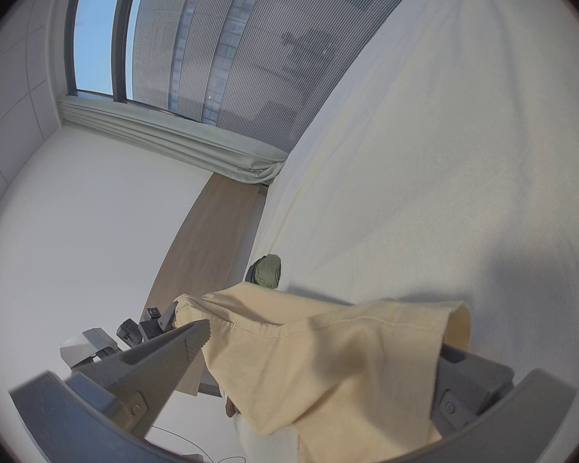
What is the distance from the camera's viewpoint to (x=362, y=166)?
283 millimetres

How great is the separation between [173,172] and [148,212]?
1.287ft

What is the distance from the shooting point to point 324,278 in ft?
0.92

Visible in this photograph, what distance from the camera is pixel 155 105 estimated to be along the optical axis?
3.375 ft

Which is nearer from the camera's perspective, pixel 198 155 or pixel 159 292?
pixel 159 292

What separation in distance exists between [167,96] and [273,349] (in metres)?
1.65

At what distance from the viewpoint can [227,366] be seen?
184 millimetres

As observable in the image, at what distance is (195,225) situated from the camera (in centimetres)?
106.5

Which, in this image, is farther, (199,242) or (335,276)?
(199,242)

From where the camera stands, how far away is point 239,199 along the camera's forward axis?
1267 mm

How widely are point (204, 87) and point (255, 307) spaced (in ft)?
4.57

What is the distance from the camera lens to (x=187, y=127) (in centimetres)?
104.1

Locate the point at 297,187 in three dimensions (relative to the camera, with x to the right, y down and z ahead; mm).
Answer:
(28, -158, 629)

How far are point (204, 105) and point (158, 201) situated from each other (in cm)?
75.0

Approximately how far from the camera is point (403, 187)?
0.18 meters

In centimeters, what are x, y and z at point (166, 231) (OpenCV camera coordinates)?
(-77.7, -0.2, 99.8)

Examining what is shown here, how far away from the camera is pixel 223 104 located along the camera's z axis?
1042 millimetres

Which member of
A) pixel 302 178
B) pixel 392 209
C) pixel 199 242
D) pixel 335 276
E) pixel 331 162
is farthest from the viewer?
pixel 199 242

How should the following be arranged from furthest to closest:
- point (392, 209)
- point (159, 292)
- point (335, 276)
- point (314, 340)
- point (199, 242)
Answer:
1. point (199, 242)
2. point (159, 292)
3. point (335, 276)
4. point (392, 209)
5. point (314, 340)

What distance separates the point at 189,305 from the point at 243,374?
0.16 m

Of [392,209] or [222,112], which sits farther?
[222,112]

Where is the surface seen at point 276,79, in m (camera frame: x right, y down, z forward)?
(-0.087, -0.926, 0.896)

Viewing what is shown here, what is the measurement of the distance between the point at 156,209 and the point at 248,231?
2.150 ft
